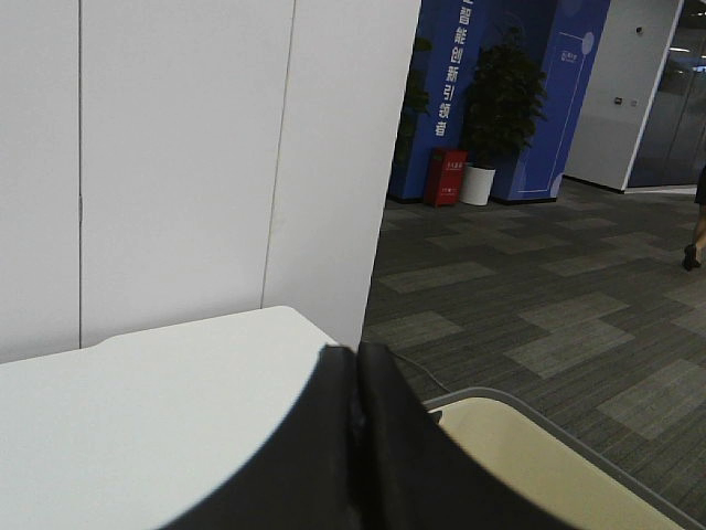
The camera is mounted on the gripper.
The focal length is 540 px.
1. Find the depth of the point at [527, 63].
~5.38 metres
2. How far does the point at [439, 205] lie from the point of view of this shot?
~5.60 metres
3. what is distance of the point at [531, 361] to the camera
~2.78 metres
